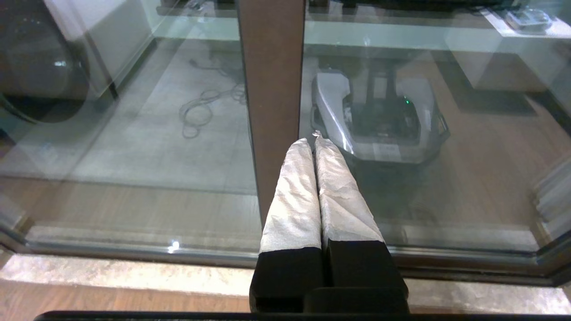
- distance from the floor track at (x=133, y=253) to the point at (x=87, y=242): 5.1 inches.
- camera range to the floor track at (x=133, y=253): 29.1 inches.
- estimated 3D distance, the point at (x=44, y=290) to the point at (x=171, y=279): 12.1 inches.
